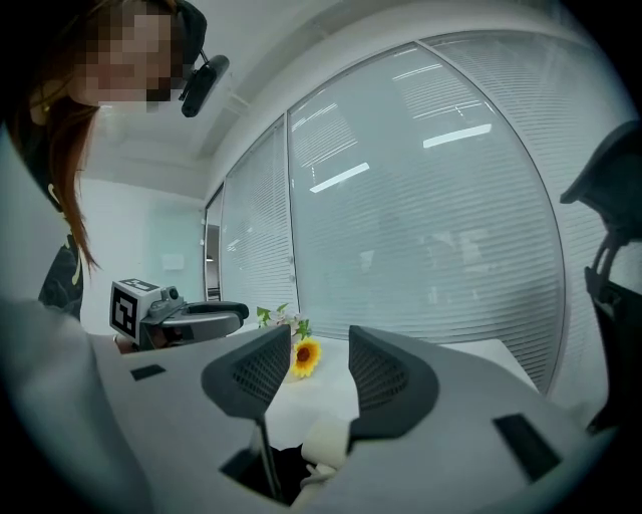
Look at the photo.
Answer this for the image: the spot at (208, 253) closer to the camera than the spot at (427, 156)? no
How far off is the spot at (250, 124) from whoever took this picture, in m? roughly 1.35m
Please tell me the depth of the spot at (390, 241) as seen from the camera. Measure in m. roughly 0.51m
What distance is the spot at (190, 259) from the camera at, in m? roughly 1.82m
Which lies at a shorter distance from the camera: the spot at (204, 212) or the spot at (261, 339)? the spot at (261, 339)
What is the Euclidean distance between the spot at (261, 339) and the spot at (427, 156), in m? roughly 0.69m
